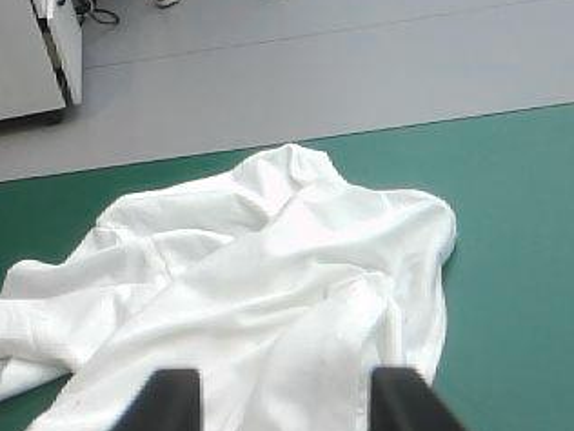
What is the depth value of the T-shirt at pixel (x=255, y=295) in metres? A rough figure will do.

approx. 0.6m

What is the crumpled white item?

A piece of clothing, likely a shirt

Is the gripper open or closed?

The gripper is open.

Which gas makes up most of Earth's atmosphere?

Nitrogen

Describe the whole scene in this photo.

A crumpled white garment lies on a flat green surface, with two dark gripper fingers at the bottom edge of the view. Behind the green surface is a grey floor, with part of a pale cabinet-like object and a dark cable at the top left.

